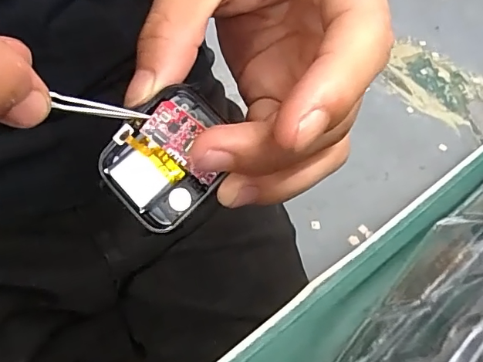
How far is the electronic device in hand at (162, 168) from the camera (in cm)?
16.0
